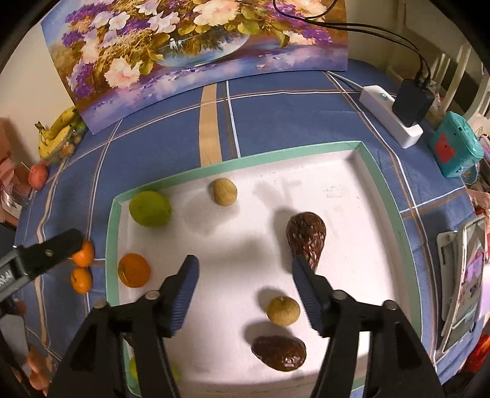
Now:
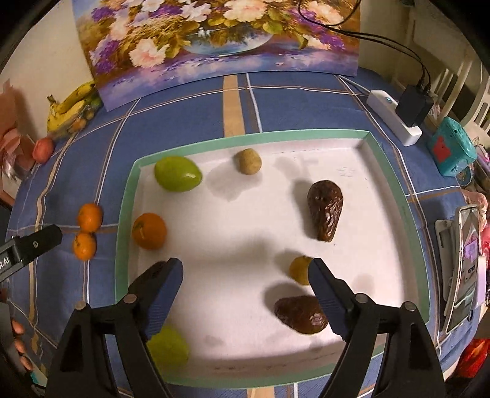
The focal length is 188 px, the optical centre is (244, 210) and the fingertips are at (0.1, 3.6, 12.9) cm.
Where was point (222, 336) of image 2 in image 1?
[208, 364]
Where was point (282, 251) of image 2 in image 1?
[261, 289]
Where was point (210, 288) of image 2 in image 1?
[195, 322]
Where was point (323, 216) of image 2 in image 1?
[302, 255]
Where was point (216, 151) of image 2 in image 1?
[190, 182]
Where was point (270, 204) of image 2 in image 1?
[248, 239]
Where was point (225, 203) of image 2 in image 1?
[202, 239]
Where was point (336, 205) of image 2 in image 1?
[315, 243]
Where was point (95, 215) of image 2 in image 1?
[87, 250]
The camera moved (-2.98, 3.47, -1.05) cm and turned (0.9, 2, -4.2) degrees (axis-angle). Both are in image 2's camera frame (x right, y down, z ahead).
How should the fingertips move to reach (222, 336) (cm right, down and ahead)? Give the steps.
In image 1: (208, 364)
Lens distortion: too large to triangulate
Depth by eye ~ 13.7 cm
Right of the camera ~ -1.9 cm
Down from the camera ~ 11.1 cm
Offset = (right, down, depth) - fingertips = (-1.9, 11.1, 13.7) - (0.1, 3.6, 12.9) = (-2.0, 7.5, 0.8) cm
Is that point where the fingertips would close? no
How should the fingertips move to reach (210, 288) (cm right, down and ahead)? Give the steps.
In image 1: (195, 322)
Lens distortion: too large to triangulate
Depth by eye ~ 15.5 cm
Right of the camera ~ -3.0 cm
Down from the camera ~ 6.9 cm
Offset = (right, down, depth) - fingertips = (-3.0, 6.9, 15.5) - (0.1, 3.6, 12.9) = (-3.1, 3.3, 2.6) cm
Is that point where the fingertips would close? no
